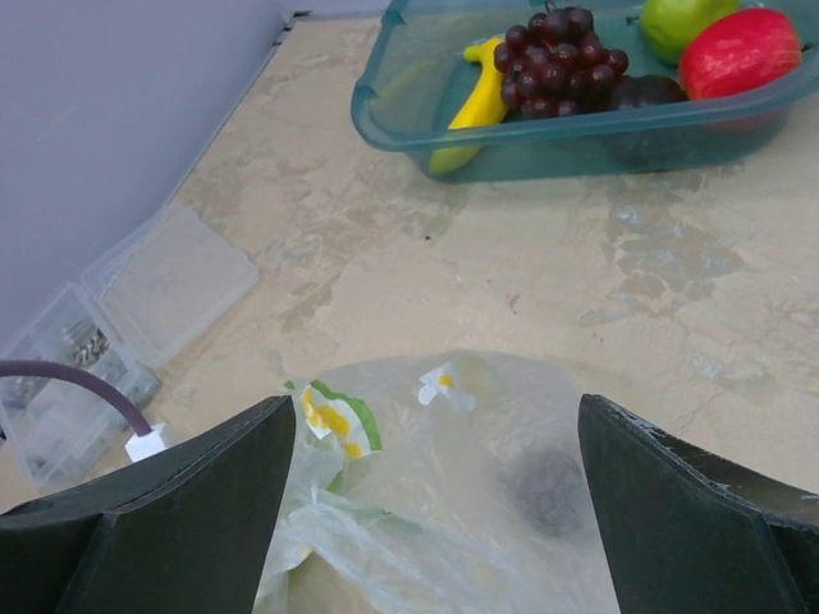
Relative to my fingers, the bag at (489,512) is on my right.
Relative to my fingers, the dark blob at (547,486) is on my right.
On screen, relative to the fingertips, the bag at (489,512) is lower.
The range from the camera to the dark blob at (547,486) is 334 mm.
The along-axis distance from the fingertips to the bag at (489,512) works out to 61 mm.
